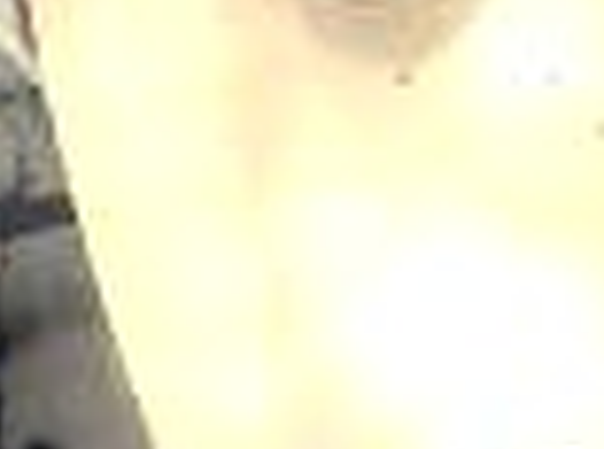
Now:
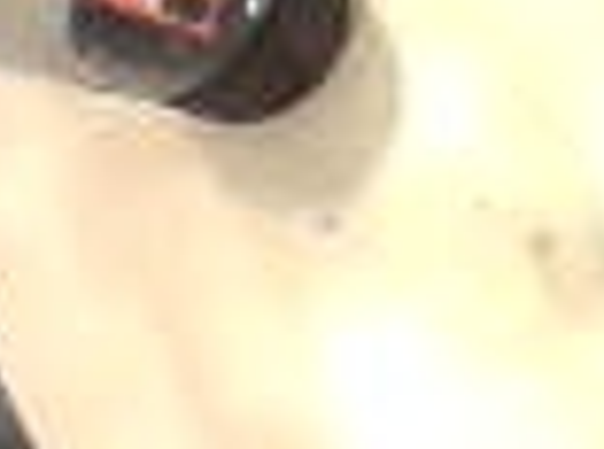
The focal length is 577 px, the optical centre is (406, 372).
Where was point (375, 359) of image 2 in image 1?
[426, 216]
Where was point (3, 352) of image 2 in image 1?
[76, 160]
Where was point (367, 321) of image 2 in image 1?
[426, 177]
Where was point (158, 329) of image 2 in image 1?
[229, 159]
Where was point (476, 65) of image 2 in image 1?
out of view
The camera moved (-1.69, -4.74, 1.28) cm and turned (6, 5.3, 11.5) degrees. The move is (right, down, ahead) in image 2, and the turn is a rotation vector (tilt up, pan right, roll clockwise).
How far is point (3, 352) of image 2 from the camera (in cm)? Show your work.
Same point in image 1: (76, 160)
Lens distortion: too large to triangulate
Depth by eye ≈ 37.6 cm
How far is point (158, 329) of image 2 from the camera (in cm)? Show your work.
Same point in image 1: (229, 159)
Lens distortion: too large to triangulate
Depth by eye ≈ 34.8 cm
